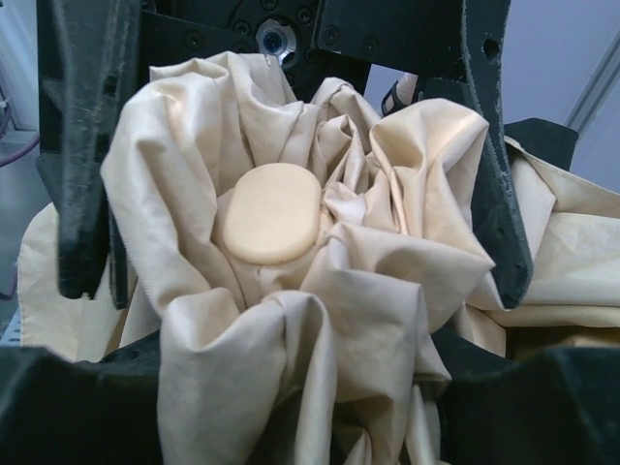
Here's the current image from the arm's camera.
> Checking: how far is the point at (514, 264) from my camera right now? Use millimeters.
107 mm.
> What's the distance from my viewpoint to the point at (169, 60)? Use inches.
5.1 in, roughly.
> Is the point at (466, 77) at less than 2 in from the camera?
No.
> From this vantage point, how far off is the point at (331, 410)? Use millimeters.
Depth: 60 mm.
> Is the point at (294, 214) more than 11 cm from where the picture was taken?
No.
